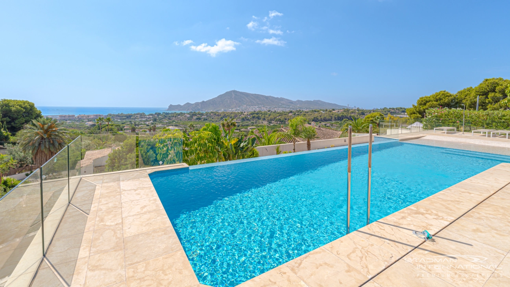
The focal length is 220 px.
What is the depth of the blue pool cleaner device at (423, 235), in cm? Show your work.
Edge pixels: (413, 230), (432, 237)
True span: about 27.6 cm
Span in pixels = sqrt((432 - 413)^2 + (237 - 230)^2) = 20 px
Distance = focal length * true span / span in pixels = 220 * 27.6 / 20 = 303.6 cm
